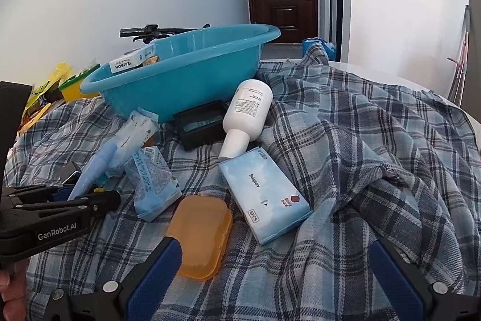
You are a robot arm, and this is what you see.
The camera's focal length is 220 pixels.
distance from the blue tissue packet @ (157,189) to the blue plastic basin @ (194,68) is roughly 14.3 cm
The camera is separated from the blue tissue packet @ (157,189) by 16.3 cm.
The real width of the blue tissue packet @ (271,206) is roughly 4.1 cm.
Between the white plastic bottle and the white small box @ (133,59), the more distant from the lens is the white small box.
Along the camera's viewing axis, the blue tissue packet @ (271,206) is 14.5 cm out.
